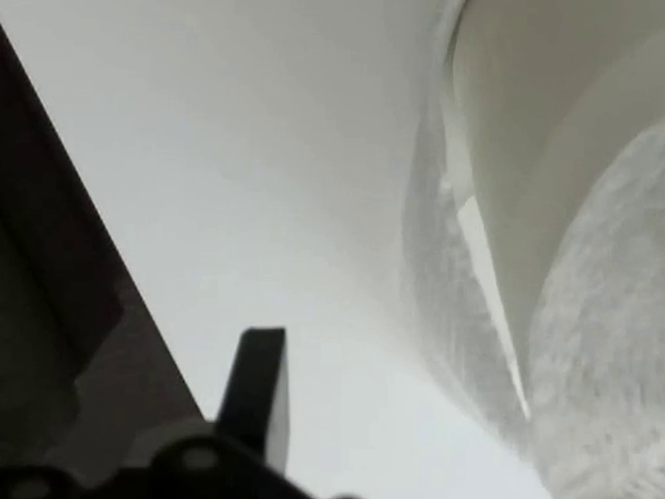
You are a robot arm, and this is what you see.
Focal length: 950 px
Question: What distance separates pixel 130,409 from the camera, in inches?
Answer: approximately 55.8 in

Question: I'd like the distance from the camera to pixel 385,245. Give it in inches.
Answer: approximately 17.8 in

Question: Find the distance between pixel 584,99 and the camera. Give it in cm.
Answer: approximately 17.2 cm

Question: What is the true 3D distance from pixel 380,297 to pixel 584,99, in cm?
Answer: approximately 29.6 cm

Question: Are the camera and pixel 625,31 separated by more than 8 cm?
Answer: yep

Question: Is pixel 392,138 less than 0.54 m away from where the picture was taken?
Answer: yep

